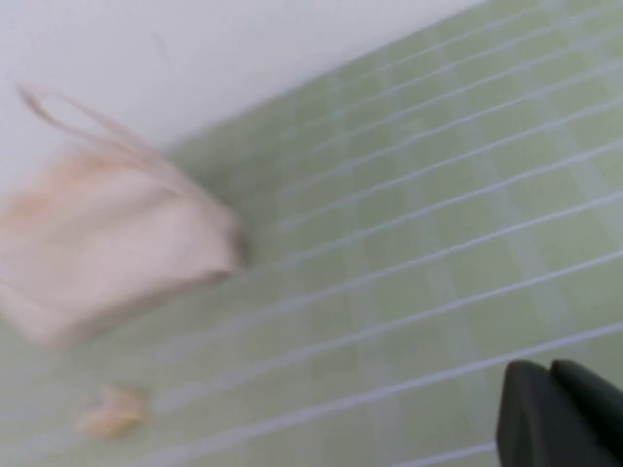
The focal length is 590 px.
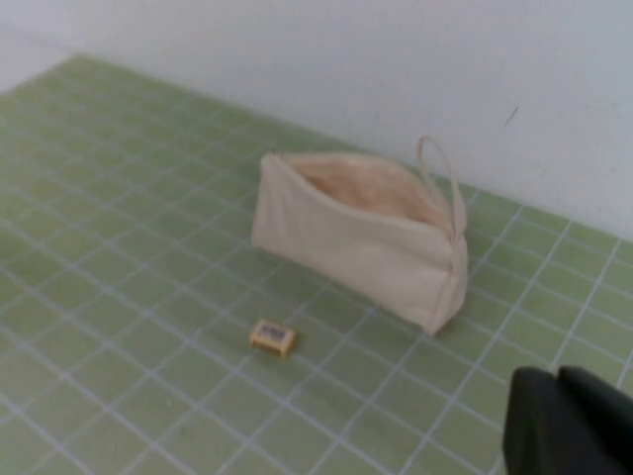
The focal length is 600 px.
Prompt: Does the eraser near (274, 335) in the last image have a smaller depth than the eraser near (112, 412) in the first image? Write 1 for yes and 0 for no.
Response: 0

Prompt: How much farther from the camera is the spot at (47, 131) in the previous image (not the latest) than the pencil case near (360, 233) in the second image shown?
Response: 0.15 m

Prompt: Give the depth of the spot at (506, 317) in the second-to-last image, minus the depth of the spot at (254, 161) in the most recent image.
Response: -0.38 m

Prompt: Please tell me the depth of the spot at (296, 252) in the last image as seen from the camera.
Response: 0.51 m

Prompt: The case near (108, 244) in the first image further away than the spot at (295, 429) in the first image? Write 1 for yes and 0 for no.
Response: 1

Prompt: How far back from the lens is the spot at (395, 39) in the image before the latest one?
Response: 0.55 m

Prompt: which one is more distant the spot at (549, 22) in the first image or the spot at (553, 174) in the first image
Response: the spot at (549, 22) in the first image

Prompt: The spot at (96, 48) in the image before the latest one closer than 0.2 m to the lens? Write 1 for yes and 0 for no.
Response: 0

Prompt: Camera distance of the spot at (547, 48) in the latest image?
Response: 0.54 m

